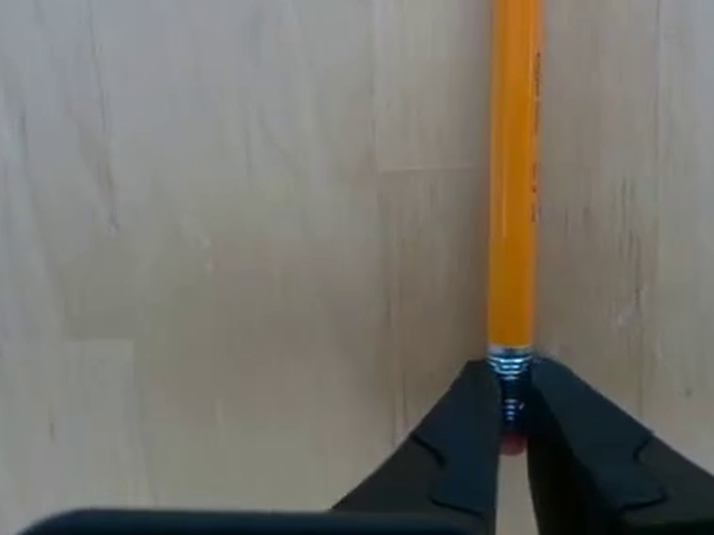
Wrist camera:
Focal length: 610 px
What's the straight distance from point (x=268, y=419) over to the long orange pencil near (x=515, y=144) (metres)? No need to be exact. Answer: 0.06 metres
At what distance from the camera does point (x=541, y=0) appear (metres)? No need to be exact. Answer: 0.08 metres
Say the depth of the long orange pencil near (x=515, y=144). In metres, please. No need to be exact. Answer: 0.09 metres
